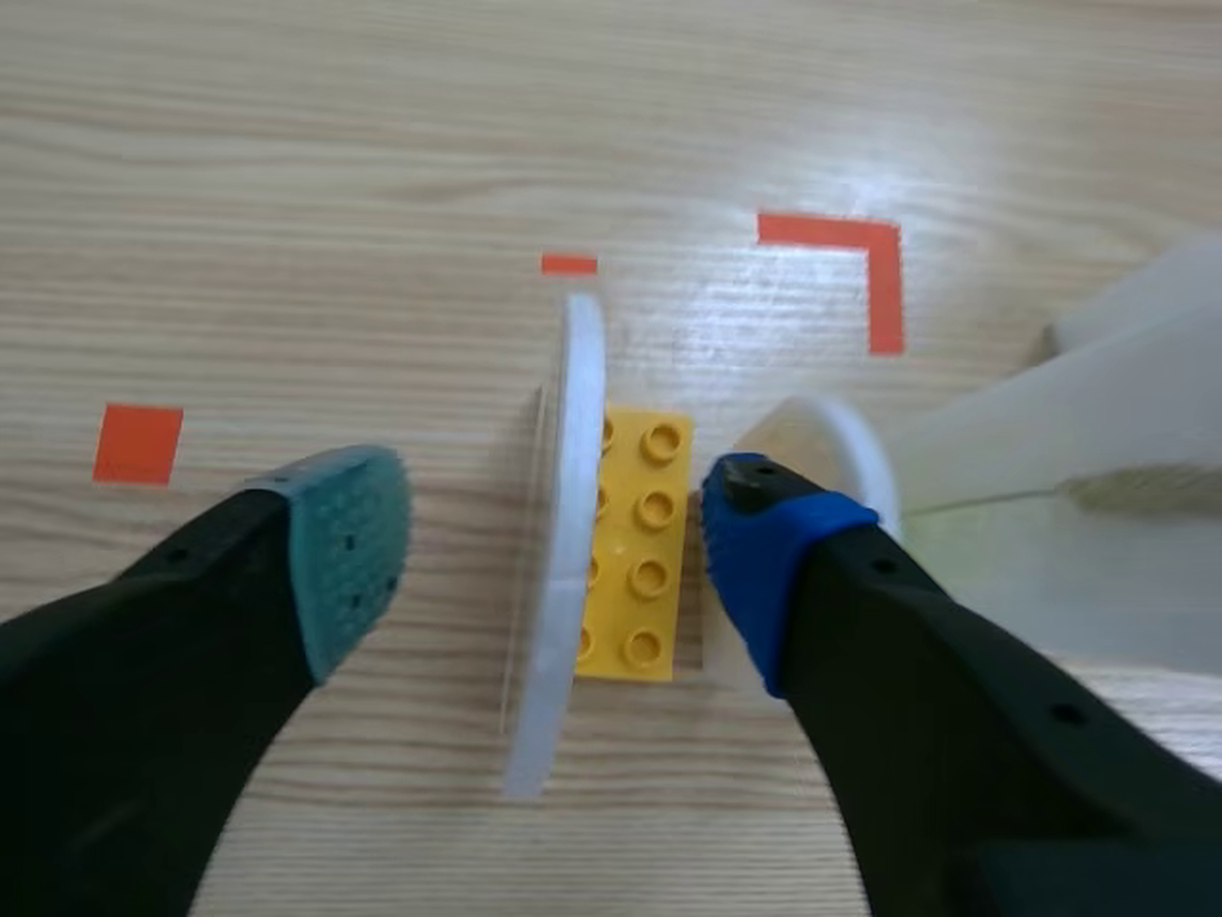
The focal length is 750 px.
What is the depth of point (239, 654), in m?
0.099
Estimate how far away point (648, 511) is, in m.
0.190
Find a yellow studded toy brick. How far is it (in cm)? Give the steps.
Location: (631, 619)
Edges: (623, 677), (649, 411)
Span in pixels = sqrt((649 - 623)^2 + (677 - 411)^2) = 267 px
True span: about 6.7 cm
Depth = focal length * true span / span in pixels = 750 * 6.7 / 267 = 18.8 cm
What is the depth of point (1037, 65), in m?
0.252
